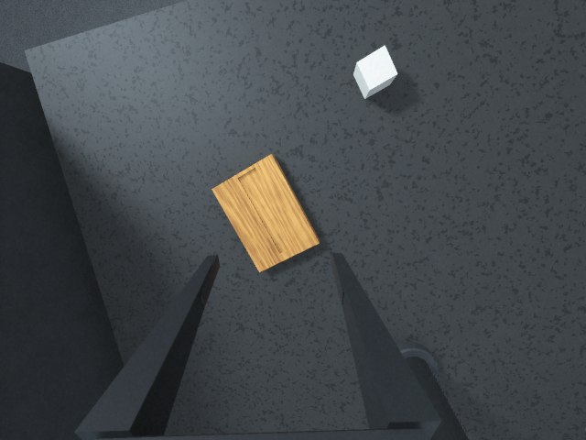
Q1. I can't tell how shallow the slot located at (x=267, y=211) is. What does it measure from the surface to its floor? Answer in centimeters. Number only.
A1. 0.4

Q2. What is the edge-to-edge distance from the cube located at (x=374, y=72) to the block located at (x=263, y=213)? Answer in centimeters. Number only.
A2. 18.1

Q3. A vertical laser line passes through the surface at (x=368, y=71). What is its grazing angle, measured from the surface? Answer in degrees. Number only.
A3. 89

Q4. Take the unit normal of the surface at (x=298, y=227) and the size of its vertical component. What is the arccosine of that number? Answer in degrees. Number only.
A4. 0

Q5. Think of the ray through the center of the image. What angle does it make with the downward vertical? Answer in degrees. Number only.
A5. 13

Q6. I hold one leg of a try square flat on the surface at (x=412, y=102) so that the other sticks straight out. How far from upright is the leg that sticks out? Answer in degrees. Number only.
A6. 0

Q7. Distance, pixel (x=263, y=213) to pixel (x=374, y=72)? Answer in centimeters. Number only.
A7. 28.6

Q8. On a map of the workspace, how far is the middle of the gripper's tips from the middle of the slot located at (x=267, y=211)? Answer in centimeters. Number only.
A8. 6.7

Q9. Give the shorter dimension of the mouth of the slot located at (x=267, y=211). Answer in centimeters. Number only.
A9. 3.8

